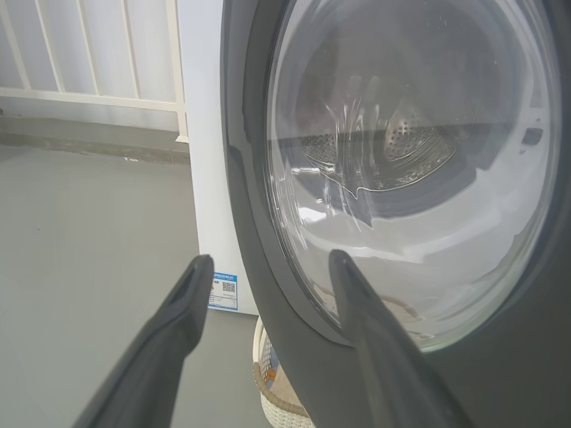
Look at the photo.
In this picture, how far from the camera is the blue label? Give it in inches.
23.3 inches.
